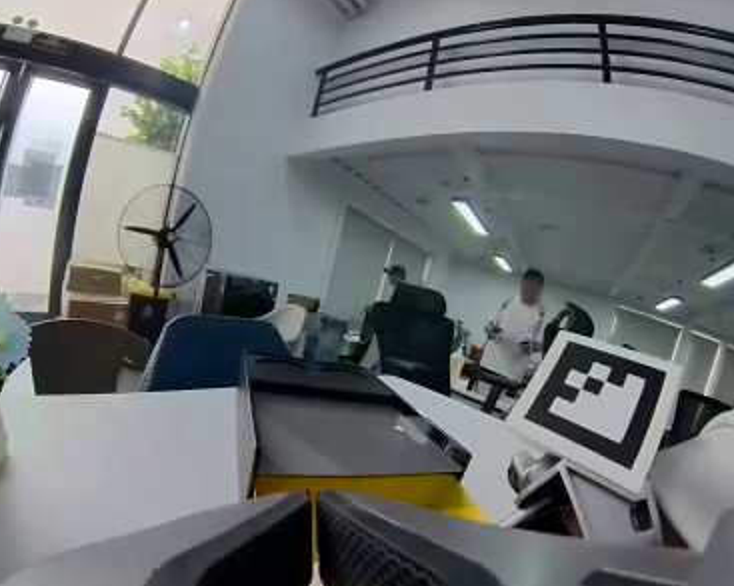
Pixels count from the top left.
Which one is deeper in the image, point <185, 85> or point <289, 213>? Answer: point <289, 213>
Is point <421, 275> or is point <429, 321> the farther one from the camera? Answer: point <421, 275>
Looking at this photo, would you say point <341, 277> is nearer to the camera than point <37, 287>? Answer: No
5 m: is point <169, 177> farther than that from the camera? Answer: No
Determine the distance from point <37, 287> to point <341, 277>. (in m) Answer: 3.87
